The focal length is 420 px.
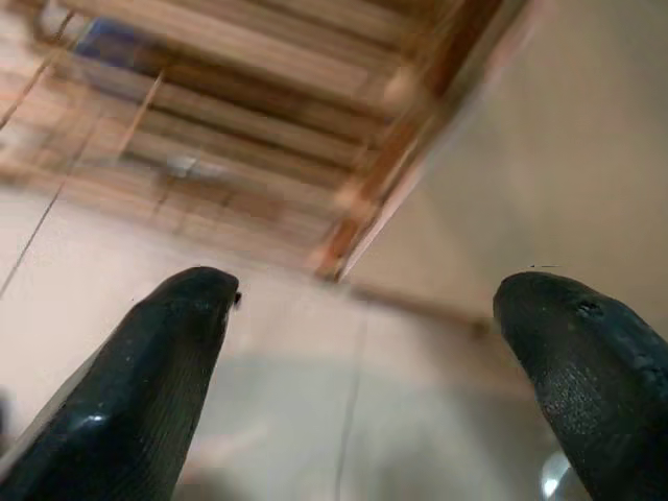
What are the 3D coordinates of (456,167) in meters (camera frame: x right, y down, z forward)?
(0.106, -0.068, 0.370)

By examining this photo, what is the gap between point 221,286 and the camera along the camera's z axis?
92 mm

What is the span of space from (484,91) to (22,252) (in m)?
0.727

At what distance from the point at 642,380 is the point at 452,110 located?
0.287m

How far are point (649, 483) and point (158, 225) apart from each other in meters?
0.766

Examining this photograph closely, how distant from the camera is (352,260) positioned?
68.2 cm

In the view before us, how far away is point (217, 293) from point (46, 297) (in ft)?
2.322

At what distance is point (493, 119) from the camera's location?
309 millimetres

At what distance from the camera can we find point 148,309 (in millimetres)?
71

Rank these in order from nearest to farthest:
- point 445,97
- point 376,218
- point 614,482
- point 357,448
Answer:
point 614,482 → point 445,97 → point 376,218 → point 357,448

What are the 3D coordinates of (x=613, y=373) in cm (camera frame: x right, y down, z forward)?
(4.3, 2.0, 6.5)

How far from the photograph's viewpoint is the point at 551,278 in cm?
8.7

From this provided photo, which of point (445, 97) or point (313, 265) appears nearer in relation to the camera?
point (445, 97)

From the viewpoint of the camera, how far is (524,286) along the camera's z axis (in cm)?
9.1

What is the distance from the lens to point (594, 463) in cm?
7.0

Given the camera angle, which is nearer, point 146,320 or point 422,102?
point 146,320

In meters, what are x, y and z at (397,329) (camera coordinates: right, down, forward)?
(0.118, 0.159, 0.801)

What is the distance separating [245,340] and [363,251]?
0.827ft

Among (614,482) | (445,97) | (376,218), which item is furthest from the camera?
(376,218)

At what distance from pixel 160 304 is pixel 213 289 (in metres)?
0.015

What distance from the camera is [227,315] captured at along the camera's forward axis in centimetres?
9.8

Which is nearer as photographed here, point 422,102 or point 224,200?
point 422,102

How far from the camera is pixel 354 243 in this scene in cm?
61.8
